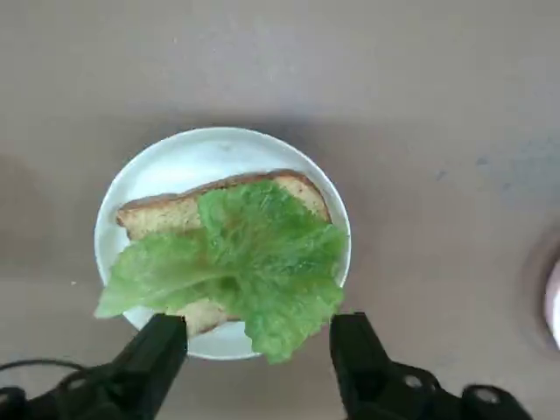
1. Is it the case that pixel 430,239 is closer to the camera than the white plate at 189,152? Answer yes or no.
No.
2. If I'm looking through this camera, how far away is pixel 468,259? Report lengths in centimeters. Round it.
Pixel 468,259 sits about 29cm away.
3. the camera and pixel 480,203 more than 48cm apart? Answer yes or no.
No.
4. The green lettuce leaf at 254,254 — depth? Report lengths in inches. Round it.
Roughly 9in from the viewpoint.
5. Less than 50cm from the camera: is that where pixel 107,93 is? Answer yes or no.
Yes.
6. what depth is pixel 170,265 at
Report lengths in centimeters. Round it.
Its depth is about 22cm.
